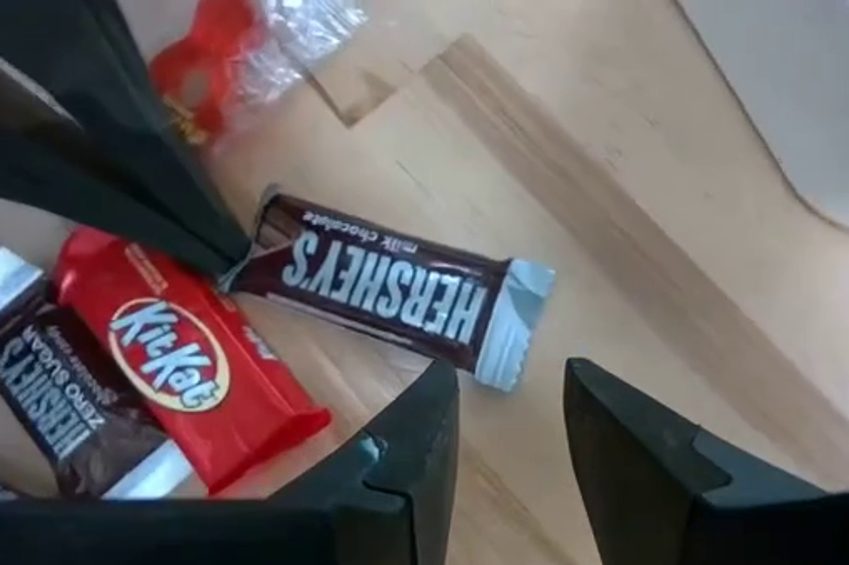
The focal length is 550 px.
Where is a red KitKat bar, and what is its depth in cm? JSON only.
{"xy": [236, 410], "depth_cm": 13.2}
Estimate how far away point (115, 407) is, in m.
0.14
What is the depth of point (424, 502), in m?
0.07
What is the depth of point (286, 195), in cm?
14.5
